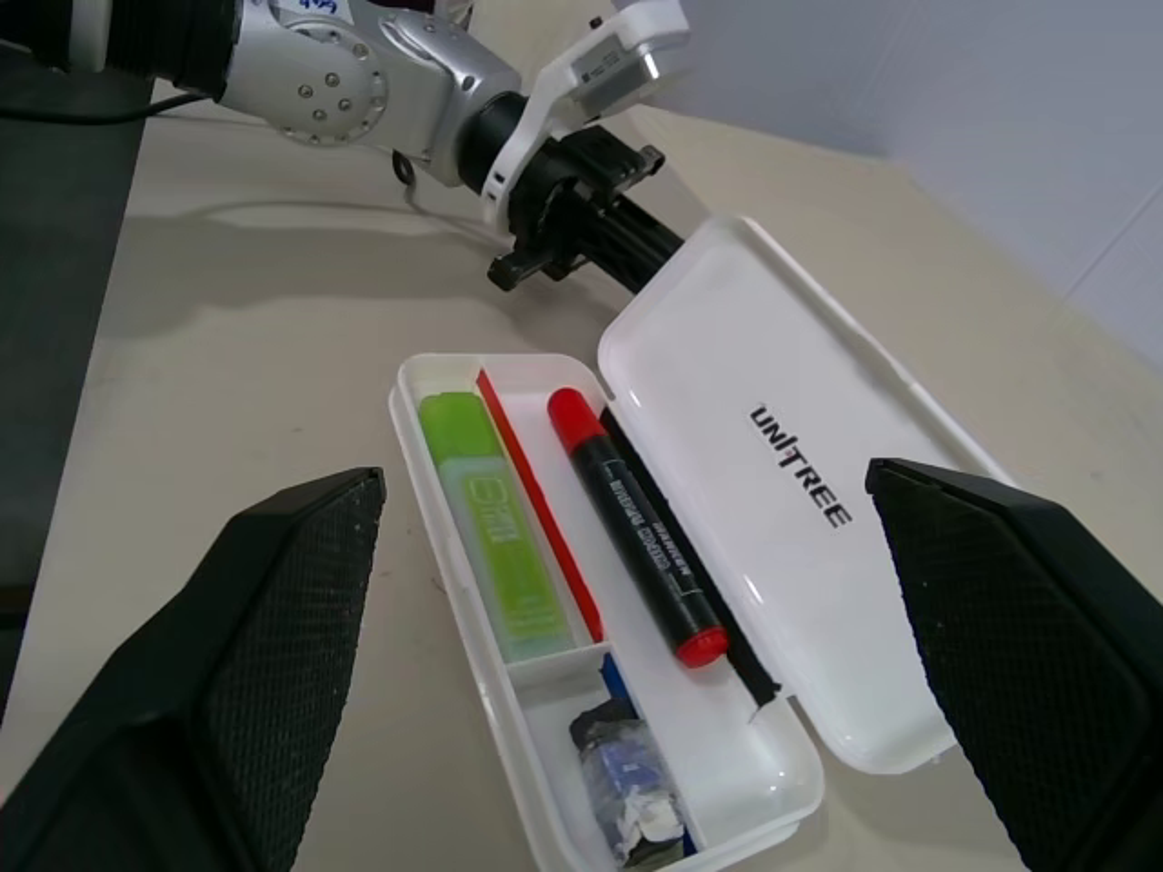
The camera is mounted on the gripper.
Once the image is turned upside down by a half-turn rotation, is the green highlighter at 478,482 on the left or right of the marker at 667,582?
right
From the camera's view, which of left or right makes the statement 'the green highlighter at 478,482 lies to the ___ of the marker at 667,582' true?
left
